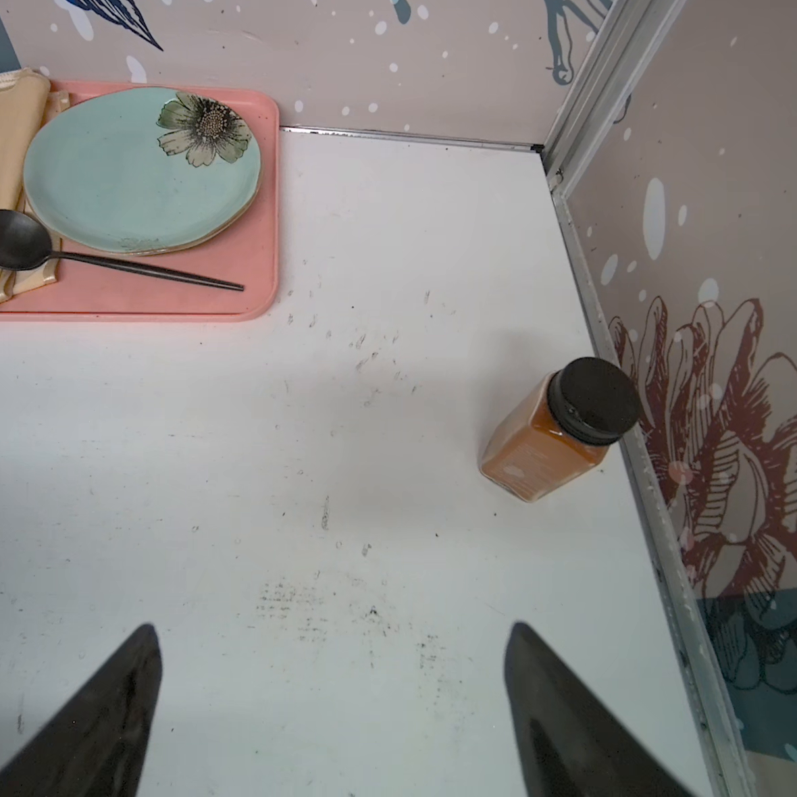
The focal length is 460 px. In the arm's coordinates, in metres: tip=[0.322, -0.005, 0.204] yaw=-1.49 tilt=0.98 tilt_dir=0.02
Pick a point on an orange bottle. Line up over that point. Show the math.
Orange bottle: at (546, 435)
Spot straight below the gripper: (304, 658)
Gap right in the image ~ 0.124 m
Gap up in the image ~ 0.100 m
Image right, in the arm's axes = (cos(yaw), sin(yaw)) = (cos(-1.49), sin(-1.49)) = (0.081, -0.997)
Image up, in the arm's axes = (-sin(yaw), cos(yaw)) = (0.997, 0.081)
Move = gap right * image right + gap up * image up = 0.124 * (0.081, -0.997) + 0.100 * (0.997, 0.081) = (0.110, -0.116) m
Target = tip + move = (0.322, -0.005) + (0.110, -0.116) = (0.432, -0.121) m
Distance to move = sqrt(0.110**2 + (-0.116)**2) = 0.160 m
Lined up already (within 0.02 m)? 0.160 >= 0.02, so no
